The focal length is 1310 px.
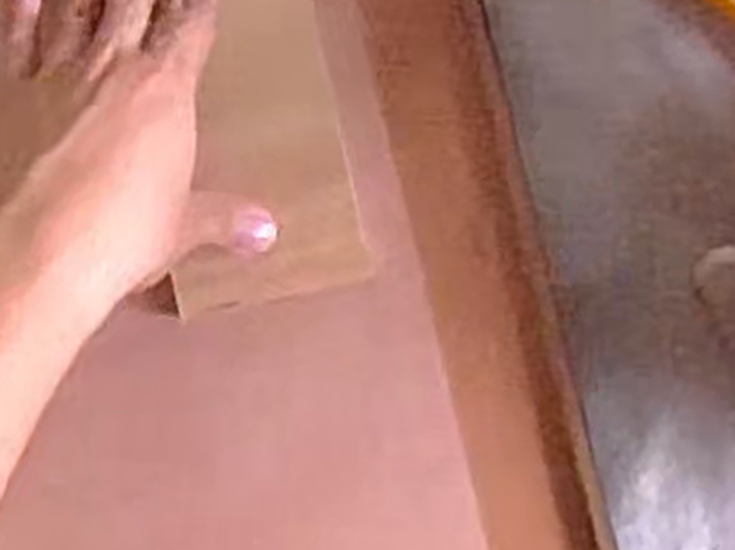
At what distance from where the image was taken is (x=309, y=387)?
1.693 feet

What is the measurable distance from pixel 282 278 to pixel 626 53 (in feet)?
0.545

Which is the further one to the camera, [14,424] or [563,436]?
[563,436]

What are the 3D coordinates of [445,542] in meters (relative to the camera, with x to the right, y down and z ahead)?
(0.029, 0.101, 0.525)

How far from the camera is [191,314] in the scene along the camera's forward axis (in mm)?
501

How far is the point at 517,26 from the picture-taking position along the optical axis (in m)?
0.534

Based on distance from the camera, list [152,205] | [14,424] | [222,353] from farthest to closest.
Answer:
1. [222,353]
2. [152,205]
3. [14,424]

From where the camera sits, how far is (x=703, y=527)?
552mm

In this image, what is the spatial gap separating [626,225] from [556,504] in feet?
0.371

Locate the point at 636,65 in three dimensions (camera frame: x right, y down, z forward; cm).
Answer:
(10.7, -8.5, 53.5)

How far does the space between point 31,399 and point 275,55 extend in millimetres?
187

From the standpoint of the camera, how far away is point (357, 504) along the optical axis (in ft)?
1.714

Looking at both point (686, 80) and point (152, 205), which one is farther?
point (686, 80)

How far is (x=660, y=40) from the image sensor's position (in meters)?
0.535

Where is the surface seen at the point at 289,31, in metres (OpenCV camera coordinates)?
(-0.030, -0.094, 0.501)

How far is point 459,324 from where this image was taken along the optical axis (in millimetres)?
513

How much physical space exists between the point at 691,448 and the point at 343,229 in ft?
0.539

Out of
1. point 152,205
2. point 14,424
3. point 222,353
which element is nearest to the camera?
point 14,424

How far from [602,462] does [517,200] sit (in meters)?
0.110

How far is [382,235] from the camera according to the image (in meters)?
0.509

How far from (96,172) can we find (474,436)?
0.194m

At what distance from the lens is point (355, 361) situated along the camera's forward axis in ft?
1.692

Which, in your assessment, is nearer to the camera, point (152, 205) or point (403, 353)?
point (152, 205)
